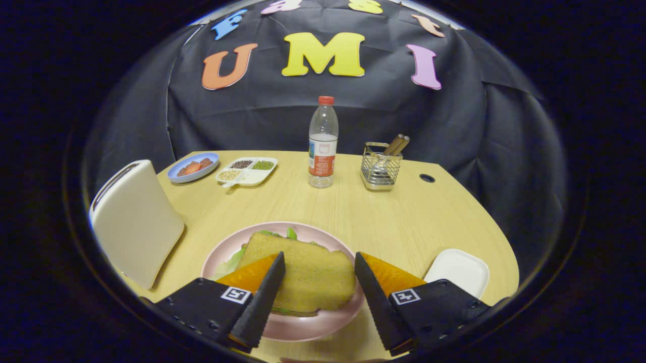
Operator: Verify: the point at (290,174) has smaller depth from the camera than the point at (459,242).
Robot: nope
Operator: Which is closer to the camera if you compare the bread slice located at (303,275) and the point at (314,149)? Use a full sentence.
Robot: Between the bread slice located at (303,275) and the point at (314,149), the one more in the foreground is the bread slice located at (303,275).
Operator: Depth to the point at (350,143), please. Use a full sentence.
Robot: From the lens, the point at (350,143) is about 71.0 centimeters away.
